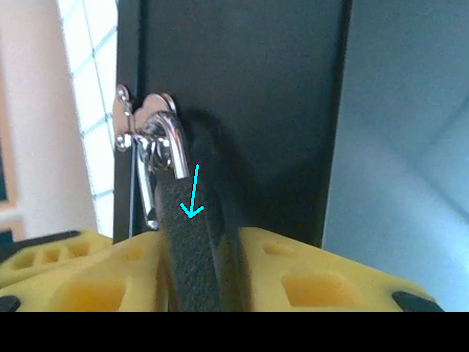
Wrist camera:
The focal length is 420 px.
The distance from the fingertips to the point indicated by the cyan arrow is 0.022 m.
